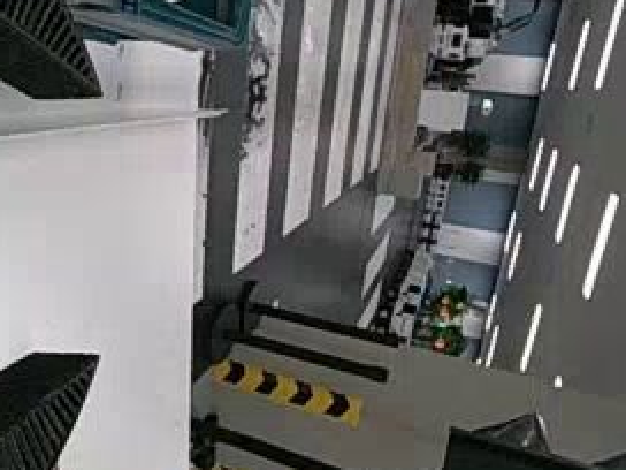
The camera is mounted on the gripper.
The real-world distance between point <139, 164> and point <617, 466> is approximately 184 centimetres.
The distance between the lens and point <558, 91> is 1105 centimetres.
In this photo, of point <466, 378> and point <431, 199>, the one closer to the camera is point <466, 378>.
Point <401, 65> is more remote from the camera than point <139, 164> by 600 centimetres.
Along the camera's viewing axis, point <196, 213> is 214 centimetres out.
